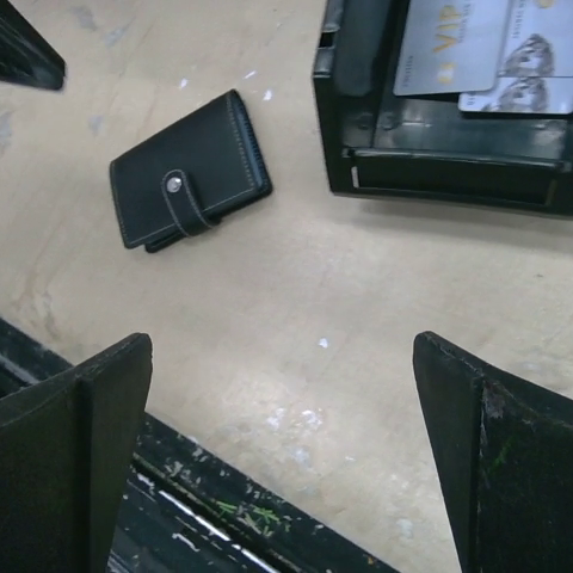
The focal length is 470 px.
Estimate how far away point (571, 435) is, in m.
0.069
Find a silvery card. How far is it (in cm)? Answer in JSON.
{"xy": [453, 42], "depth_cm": 25.1}
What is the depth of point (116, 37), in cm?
36.5
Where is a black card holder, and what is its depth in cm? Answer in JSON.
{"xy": [198, 170], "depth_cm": 29.8}
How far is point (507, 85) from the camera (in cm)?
23.8
